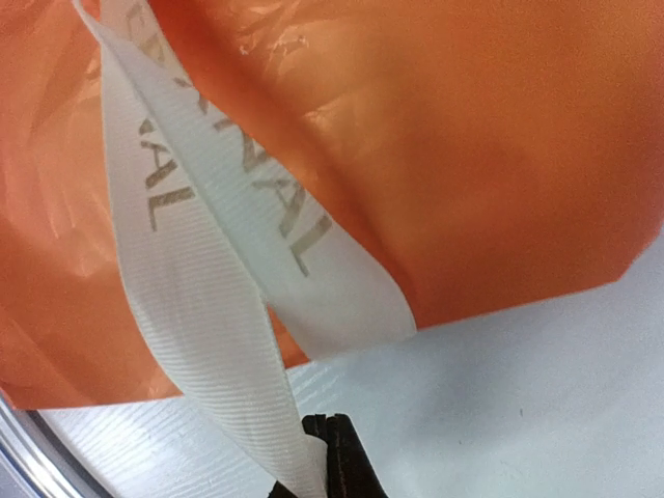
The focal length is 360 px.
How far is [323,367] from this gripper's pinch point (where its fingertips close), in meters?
0.023

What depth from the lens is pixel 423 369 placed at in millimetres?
109

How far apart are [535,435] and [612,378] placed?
1.46 inches

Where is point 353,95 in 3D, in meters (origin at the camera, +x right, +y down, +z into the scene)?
(0.008, -0.041, 0.090)

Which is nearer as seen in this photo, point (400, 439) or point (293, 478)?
point (293, 478)

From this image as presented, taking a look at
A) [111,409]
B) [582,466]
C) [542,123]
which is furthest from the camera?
[111,409]

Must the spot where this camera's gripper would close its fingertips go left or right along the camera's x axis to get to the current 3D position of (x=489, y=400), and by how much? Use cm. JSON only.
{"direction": "right", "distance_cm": 5.5}

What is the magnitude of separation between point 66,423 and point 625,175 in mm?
276

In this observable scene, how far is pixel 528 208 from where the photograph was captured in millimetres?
92

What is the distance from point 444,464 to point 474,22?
0.497 ft

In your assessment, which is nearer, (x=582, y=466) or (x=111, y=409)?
(x=582, y=466)

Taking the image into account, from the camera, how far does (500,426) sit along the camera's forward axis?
0.109m

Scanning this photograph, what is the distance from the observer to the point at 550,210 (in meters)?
0.091

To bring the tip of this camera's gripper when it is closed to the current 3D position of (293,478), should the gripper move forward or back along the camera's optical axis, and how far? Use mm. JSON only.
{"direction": "back", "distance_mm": 29}

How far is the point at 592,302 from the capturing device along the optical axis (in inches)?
3.77

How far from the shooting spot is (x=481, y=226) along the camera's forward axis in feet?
0.312

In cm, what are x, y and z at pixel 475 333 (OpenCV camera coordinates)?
(4.8, 2.6, 10.4)

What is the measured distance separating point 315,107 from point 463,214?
5.0 centimetres

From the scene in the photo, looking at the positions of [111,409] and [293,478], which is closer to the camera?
[293,478]

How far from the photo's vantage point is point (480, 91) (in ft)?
0.282

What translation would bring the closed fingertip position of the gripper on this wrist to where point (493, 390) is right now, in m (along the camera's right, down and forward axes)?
(0.056, -0.003, 0.013)

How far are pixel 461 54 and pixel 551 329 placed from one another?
9.0 centimetres

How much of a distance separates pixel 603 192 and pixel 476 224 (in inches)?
1.81

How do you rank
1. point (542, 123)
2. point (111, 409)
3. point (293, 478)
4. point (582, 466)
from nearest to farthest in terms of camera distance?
point (293, 478) → point (542, 123) → point (582, 466) → point (111, 409)

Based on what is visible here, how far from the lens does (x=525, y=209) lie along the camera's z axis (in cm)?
9.2

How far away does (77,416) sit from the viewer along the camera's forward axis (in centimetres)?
14.3

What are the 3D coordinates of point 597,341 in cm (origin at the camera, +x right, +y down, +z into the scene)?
(9.6, 3.2, 9.8)
